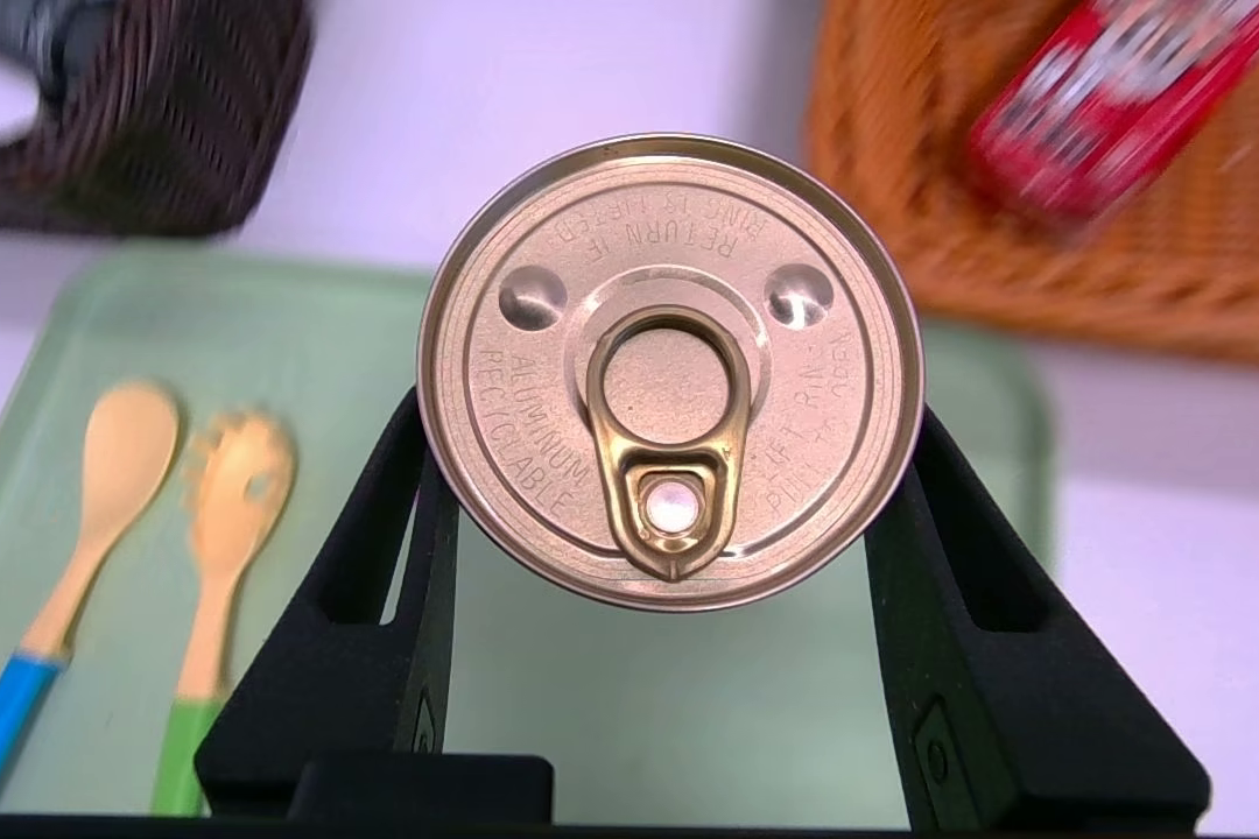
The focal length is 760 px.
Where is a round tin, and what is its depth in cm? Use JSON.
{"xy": [669, 342], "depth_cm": 10.9}
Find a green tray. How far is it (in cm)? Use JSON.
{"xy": [701, 718], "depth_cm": 23.4}
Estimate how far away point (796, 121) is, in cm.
32.9
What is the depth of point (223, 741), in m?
0.075
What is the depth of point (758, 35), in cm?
35.1
